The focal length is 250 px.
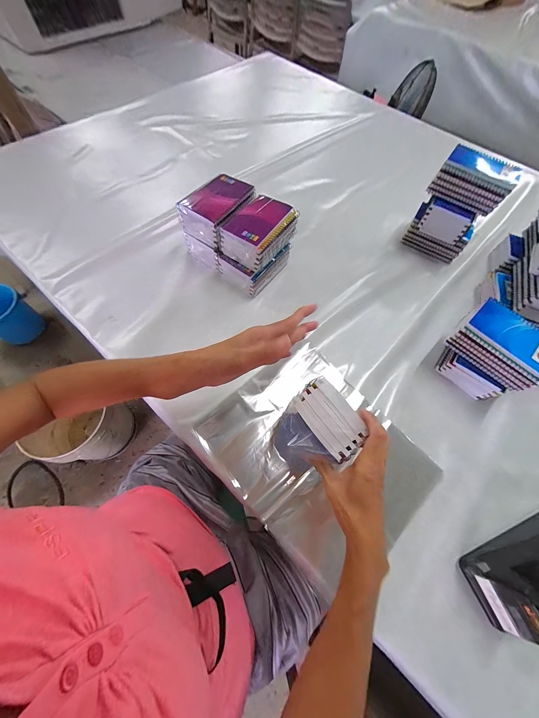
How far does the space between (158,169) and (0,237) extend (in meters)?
0.41

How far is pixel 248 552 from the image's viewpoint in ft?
1.50

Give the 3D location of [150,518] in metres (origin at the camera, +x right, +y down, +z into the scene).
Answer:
(-0.181, 0.243, 0.384)

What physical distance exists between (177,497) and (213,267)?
0.47 m

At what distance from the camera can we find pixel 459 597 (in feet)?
1.12

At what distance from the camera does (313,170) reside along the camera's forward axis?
2.456 feet

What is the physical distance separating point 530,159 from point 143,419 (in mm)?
2434

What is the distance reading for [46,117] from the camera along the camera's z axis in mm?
876

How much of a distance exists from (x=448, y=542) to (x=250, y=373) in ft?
1.27

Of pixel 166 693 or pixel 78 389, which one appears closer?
pixel 166 693

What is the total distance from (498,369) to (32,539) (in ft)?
1.96

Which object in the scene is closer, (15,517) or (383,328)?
(15,517)

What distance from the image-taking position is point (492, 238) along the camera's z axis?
2.202 ft

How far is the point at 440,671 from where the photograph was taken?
323 mm

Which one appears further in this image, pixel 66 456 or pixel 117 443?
pixel 117 443

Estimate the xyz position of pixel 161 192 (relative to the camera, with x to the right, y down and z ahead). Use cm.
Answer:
(-28.2, -43.7, 66.2)

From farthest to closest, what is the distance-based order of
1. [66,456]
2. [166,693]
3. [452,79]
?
[452,79]
[66,456]
[166,693]

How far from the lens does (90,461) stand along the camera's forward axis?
1078 mm

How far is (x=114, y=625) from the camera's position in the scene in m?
0.19

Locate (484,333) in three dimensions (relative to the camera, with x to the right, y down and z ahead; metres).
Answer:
(0.338, -0.039, 0.398)

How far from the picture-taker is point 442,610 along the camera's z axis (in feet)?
1.11

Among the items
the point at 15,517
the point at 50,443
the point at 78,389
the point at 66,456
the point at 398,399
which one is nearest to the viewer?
the point at 15,517

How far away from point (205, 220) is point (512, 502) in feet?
2.29
